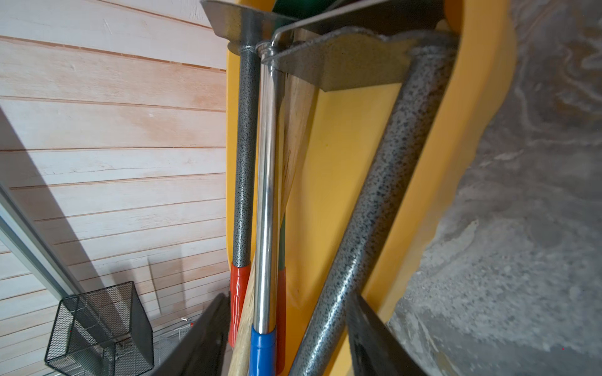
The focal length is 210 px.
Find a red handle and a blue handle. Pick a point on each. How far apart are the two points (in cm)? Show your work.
Red handle: at (239, 273), depth ≈ 25.5 cm
Blue handle: at (262, 362), depth ≈ 19.8 cm
Gap in the image plane ≈ 6.6 cm
Depth gap = 25.5 − 19.8 = 5.7 cm
Distance = √(gap in the image plane² + depth gap²) = √(6.6² + 5.7²) = 8.7 cm
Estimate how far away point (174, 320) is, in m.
0.814
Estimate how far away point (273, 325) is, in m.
0.200
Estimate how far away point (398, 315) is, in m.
0.163
